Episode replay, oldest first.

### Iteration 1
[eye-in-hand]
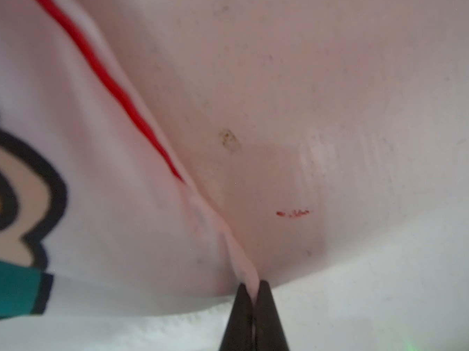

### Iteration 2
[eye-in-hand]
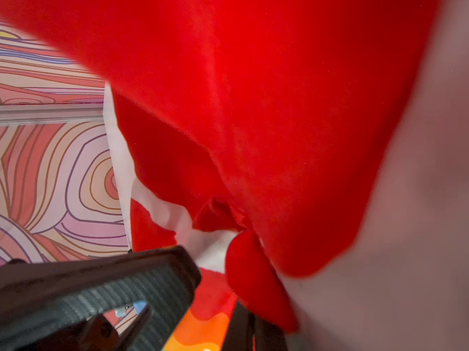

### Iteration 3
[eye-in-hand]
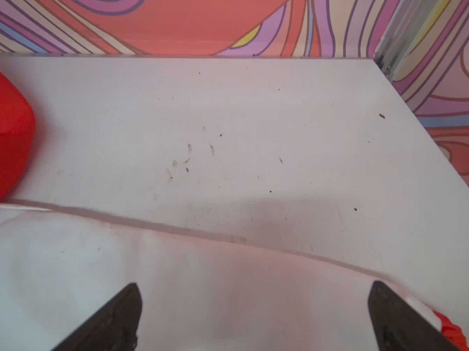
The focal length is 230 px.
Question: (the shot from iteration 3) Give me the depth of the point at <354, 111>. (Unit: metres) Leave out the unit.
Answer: 0.298

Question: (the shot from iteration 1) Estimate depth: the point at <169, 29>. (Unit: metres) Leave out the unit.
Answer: 0.062

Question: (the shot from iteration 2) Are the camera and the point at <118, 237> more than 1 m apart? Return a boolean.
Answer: false

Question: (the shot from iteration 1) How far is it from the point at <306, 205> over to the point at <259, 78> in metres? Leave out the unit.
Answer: 0.045

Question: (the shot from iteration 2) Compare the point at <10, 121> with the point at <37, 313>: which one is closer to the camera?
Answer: point at <37, 313>

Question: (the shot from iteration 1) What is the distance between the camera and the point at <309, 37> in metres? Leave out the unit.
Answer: 0.063

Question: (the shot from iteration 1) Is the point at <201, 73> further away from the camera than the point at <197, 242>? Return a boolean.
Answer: false

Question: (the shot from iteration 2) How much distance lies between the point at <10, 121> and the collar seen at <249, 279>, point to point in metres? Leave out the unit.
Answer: 0.751

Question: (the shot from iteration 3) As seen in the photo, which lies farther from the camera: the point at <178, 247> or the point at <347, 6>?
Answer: point at <347, 6>

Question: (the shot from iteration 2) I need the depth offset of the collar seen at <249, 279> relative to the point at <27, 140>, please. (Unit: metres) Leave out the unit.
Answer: -0.533

